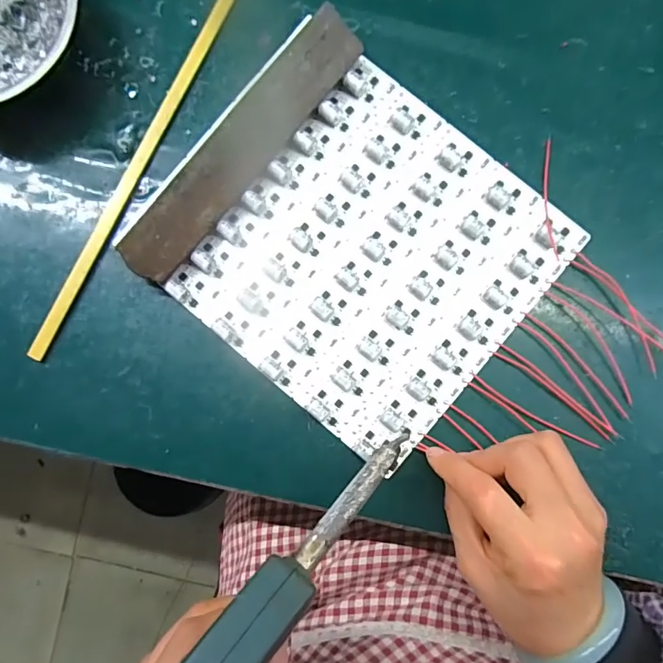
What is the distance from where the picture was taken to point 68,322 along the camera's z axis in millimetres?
315

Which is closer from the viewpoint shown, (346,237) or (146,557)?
(346,237)

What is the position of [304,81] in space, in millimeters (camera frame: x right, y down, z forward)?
(-17, -155, 316)

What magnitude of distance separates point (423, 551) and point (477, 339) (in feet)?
0.543

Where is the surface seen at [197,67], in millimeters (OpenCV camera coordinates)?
(-91, -176, 343)

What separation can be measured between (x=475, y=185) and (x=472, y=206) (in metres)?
0.014

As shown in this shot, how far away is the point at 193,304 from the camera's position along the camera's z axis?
0.313 meters

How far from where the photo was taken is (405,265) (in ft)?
1.021

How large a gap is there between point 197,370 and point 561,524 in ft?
0.753

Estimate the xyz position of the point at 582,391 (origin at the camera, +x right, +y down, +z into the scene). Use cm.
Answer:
(15.9, 3.9, 29.2)

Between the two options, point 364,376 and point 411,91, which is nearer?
point 364,376

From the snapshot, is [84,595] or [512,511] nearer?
[512,511]

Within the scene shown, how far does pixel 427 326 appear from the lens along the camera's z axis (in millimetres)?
303

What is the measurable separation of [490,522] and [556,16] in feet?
1.082

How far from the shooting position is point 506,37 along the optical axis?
33.5 centimetres

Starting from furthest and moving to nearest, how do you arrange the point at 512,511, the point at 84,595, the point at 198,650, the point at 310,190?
1. the point at 84,595
2. the point at 310,190
3. the point at 512,511
4. the point at 198,650

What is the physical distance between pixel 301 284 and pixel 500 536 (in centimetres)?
19.1

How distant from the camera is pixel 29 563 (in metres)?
0.979

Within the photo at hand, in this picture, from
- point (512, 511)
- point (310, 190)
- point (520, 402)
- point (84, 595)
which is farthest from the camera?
point (84, 595)

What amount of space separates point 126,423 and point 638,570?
0.334m

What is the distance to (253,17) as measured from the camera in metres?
0.350

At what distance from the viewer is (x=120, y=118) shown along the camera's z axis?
0.339 meters

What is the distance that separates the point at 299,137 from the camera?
318 millimetres
